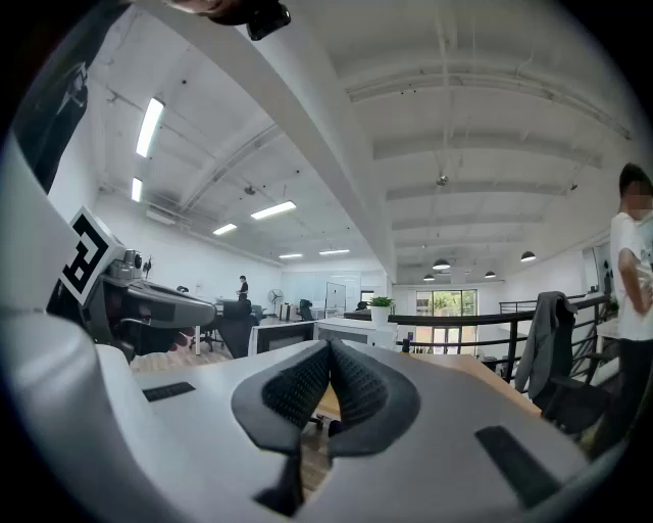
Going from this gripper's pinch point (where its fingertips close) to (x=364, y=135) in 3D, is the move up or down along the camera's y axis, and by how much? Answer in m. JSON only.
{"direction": "up", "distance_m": 2.223}

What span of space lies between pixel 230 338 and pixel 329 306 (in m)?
4.698

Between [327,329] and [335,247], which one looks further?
[335,247]

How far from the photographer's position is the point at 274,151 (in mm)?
2533

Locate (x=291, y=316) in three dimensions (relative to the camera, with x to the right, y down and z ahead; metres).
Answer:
(-1.752, 2.406, 6.678)

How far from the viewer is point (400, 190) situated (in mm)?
3446

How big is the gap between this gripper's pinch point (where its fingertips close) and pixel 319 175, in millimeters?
1434

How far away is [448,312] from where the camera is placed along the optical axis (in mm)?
5268

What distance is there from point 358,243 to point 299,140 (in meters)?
5.404

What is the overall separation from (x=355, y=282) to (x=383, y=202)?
3635 mm

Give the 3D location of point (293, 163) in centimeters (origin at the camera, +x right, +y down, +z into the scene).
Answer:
(-76.7, -207.6, 286.6)

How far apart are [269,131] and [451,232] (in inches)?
224.89

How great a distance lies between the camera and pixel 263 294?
21.310ft

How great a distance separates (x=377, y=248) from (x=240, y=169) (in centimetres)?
351.9

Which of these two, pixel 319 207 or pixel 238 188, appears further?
pixel 319 207

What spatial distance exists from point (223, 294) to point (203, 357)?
3875mm

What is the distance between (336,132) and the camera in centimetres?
112.1

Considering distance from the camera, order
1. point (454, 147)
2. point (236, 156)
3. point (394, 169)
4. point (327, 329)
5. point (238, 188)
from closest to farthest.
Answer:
point (327, 329) → point (454, 147) → point (236, 156) → point (394, 169) → point (238, 188)

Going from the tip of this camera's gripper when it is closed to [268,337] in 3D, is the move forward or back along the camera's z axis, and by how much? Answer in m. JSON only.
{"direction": "forward", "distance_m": 0.479}

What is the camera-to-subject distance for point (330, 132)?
1018 mm

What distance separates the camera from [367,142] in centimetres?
229.3

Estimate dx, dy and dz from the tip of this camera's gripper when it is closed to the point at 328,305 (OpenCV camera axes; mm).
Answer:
(-66, 1556, 5560)

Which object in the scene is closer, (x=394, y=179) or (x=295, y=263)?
(x=394, y=179)

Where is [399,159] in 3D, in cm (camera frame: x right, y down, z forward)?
(136.3, -202.8, 255.4)

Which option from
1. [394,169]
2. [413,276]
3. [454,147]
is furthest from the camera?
[413,276]

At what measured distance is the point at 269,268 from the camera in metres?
6.865

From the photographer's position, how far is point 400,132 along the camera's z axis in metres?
1.986
